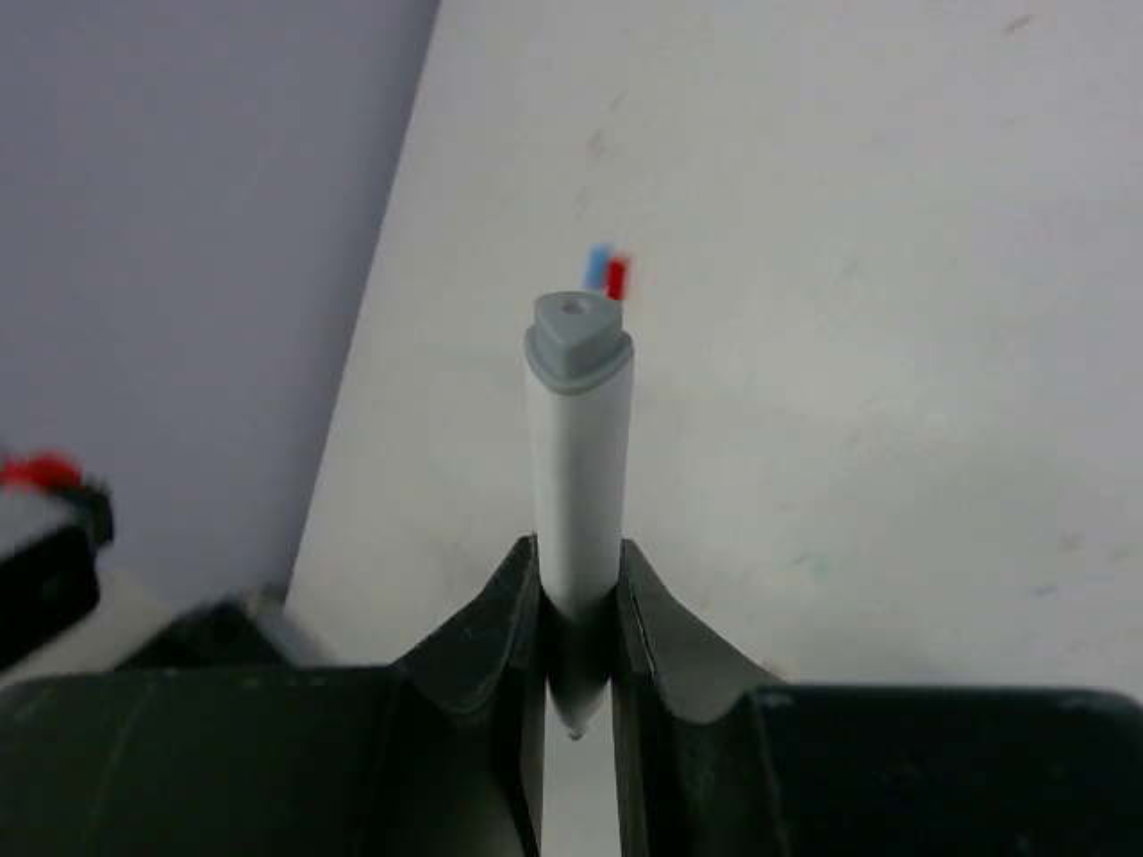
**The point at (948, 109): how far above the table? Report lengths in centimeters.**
0.0cm

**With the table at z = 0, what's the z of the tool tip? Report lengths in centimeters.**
21.5cm

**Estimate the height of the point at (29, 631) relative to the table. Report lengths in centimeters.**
28.3cm

